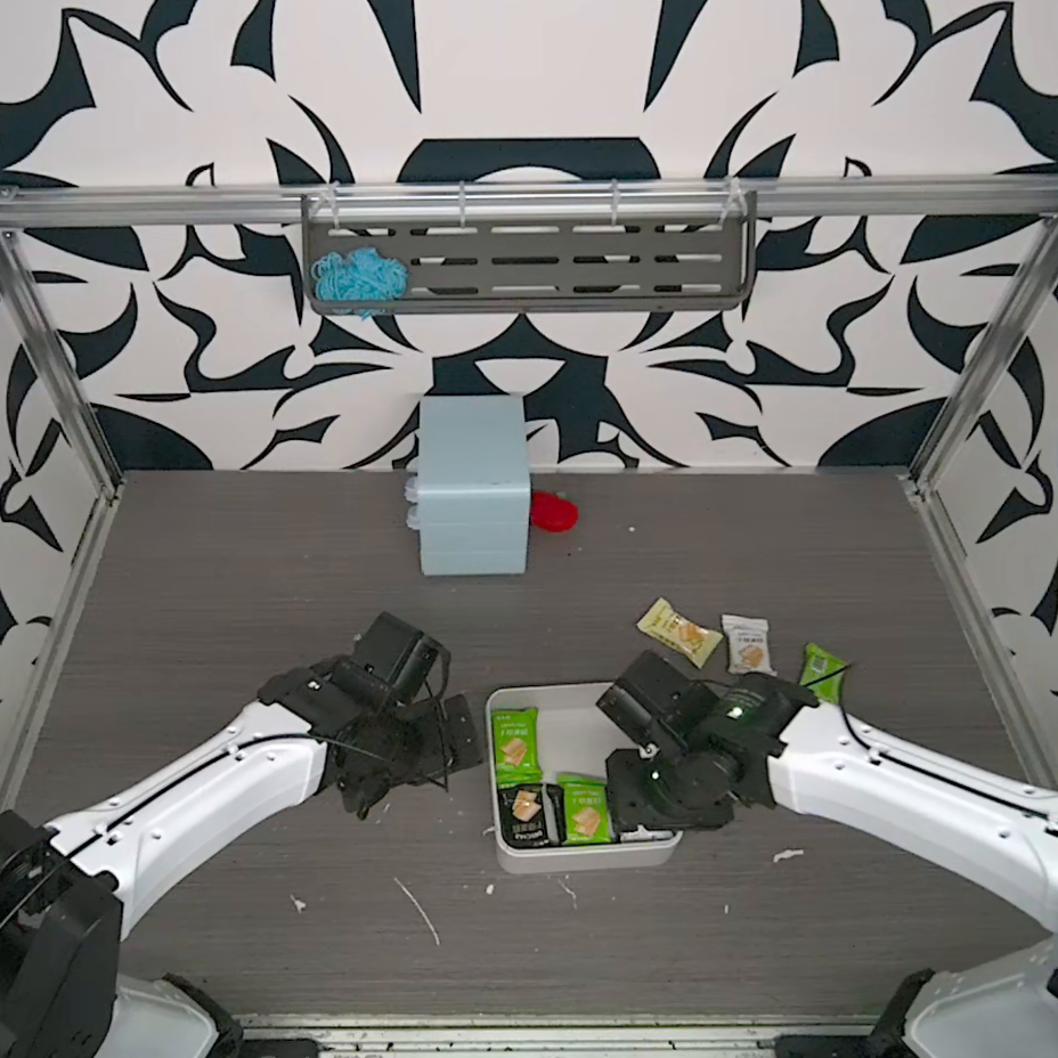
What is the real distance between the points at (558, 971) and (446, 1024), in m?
0.114
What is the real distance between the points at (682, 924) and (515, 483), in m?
0.490
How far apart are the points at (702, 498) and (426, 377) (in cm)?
41.8
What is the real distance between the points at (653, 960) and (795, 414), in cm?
74.0
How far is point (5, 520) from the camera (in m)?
1.029
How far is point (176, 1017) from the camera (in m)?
0.598
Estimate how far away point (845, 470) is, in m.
1.243
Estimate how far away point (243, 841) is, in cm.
54.9
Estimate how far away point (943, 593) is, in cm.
110.4
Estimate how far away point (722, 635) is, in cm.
104.8
